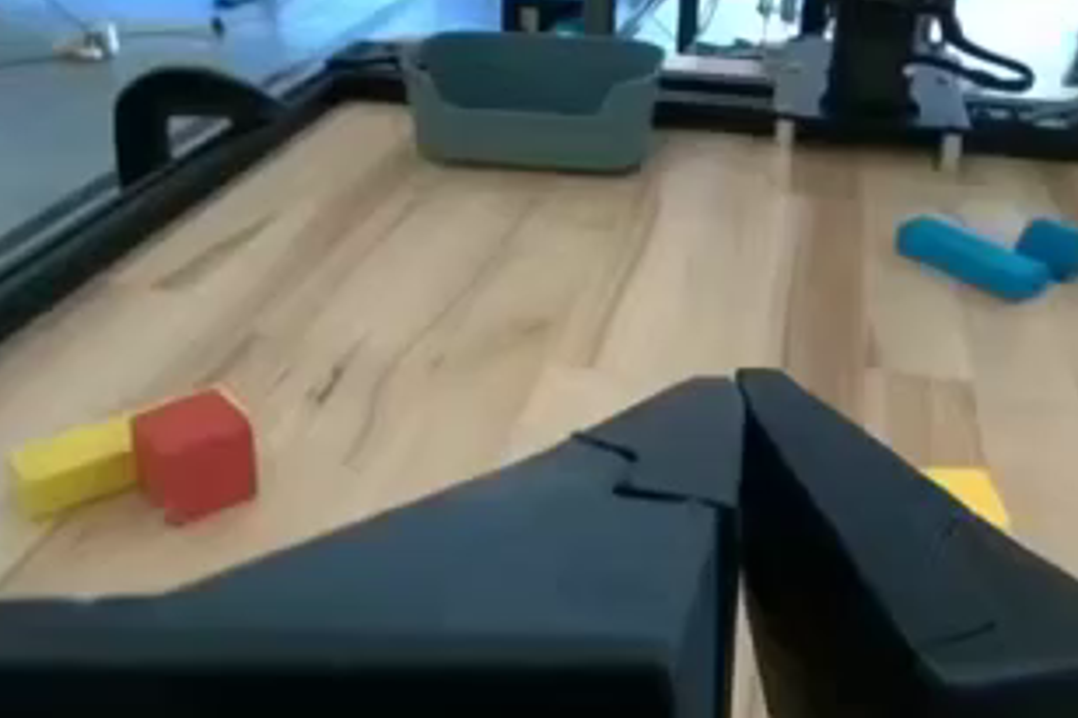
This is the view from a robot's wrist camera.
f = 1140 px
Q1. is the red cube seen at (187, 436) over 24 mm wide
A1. yes

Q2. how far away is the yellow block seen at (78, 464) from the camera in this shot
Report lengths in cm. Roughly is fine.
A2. 37 cm or so.

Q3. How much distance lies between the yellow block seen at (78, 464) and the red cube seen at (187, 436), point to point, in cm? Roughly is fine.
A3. Estimated: 4 cm.

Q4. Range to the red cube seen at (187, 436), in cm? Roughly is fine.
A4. Roughly 37 cm from the viewpoint.

